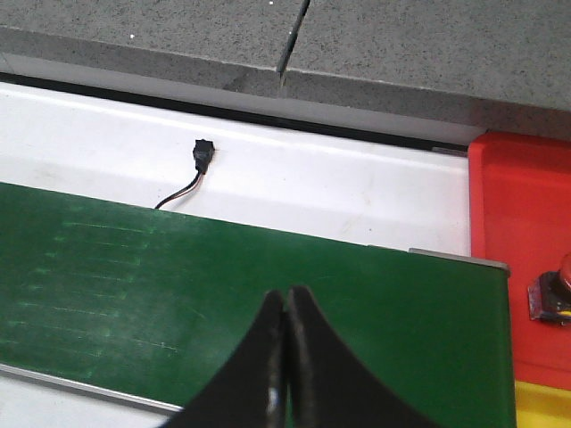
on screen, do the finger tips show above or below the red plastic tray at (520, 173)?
In the photo, the finger tips are below the red plastic tray at (520, 173).
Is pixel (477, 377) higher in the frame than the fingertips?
Nope.
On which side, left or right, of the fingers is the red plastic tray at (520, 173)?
Should be right.
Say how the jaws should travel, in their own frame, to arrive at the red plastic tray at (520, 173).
Move the gripper 25.2 centimeters to the right, 6.7 centimeters down and 36.5 centimeters forward.
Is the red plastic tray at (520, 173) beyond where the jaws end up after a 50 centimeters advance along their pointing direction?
Nope
